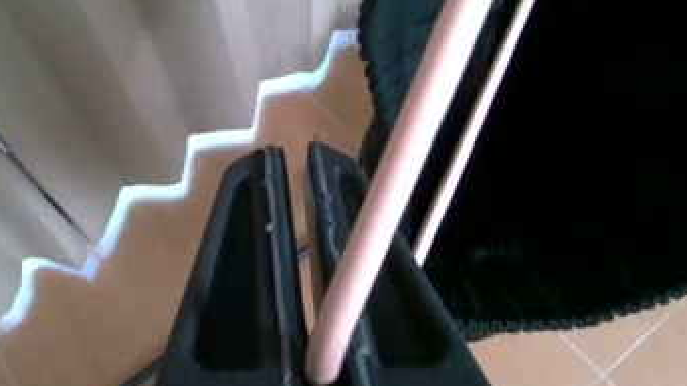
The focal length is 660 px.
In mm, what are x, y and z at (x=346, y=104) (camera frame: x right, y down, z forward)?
(2, -194, 1464)

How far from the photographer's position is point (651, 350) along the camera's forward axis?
1.23 m

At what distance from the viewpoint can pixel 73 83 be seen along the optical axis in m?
0.96

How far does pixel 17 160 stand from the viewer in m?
0.98

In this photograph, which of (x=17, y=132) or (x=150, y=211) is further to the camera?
(x=150, y=211)

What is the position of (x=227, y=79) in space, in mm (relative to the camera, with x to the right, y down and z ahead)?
(-214, -207, 1194)

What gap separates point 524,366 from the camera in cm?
121.6

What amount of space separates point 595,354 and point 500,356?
6.38 inches

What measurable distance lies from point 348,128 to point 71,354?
74.4 cm

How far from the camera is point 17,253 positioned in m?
1.17

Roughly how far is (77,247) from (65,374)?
0.24 meters

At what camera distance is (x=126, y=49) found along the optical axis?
38.70 inches

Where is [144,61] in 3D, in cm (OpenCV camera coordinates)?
(-31.9, -21.1, 102.5)

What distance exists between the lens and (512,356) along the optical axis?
1.22m

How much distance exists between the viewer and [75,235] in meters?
1.20

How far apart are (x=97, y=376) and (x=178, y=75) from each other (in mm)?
584

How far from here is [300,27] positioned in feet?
4.02

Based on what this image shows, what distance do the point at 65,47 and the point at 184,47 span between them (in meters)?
0.21

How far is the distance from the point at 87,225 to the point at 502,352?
31.59 inches
